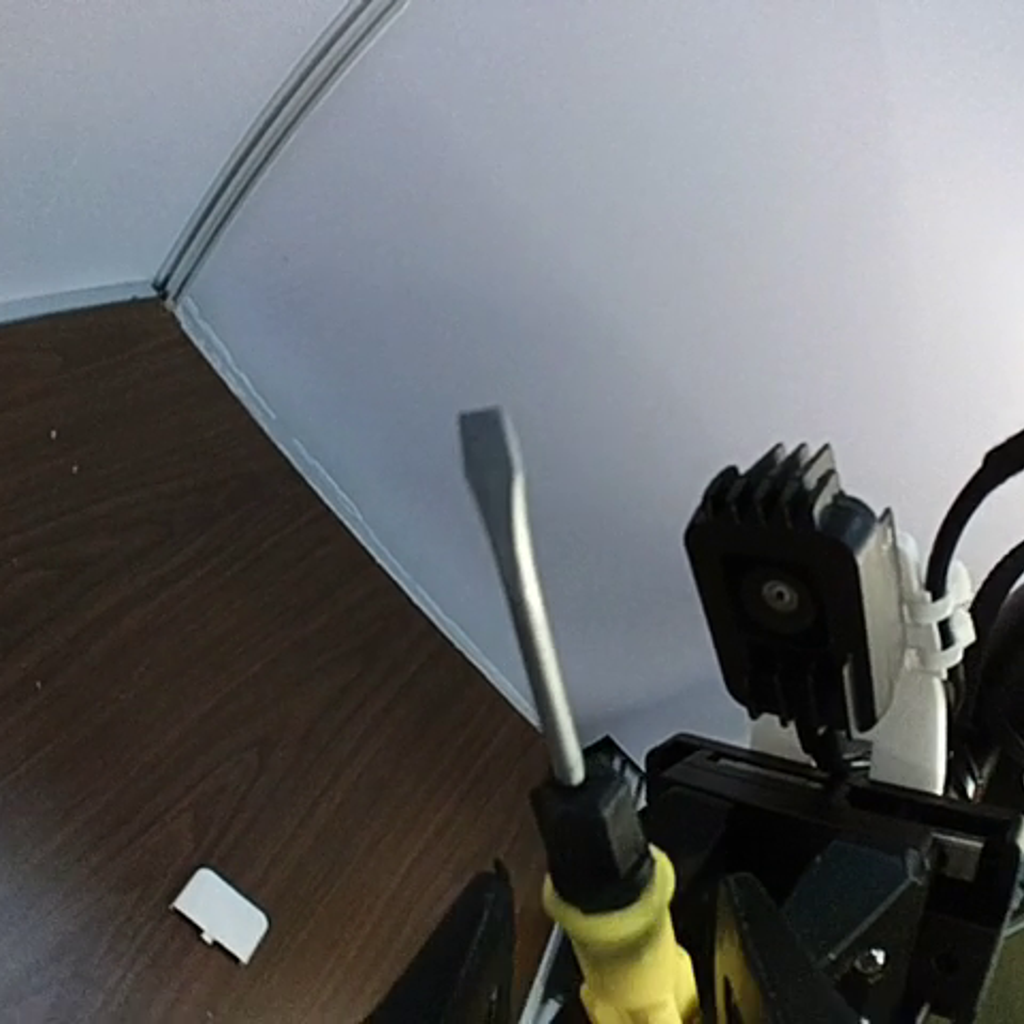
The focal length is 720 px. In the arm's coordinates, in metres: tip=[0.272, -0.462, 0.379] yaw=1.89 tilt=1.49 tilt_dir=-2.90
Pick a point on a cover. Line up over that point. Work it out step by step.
Cover: at (218, 916)
Where the gripper would land: (615, 906)
Offset right in the image ≈ 0.027 m, ignoring height (the point only appears left of the landing spot because of the viewpoint)
Offset up in the image ≈ 0.121 m
Image right, in the arm's axes = (cos(yaw), sin(yaw)) = (cos(1.89), sin(1.89)) = (-0.314, 0.949)
Image up, in the arm's axes = (-sin(yaw), cos(yaw)) = (-0.949, -0.314)
Move = offset right × image right + offset up × image up = 0.027 × (-0.314, 0.949) + 0.121 × (-0.949, -0.314) = (-0.123, -0.012) m
New position = tip + move = (0.272, -0.462) + (-0.123, -0.012) = (0.149, -0.474) m
Distance to move = √((-0.123)² + (-0.012)²) = 0.124 m
Already lined up (within 0.02 m)? 0.124 ≥ 0.02, so no
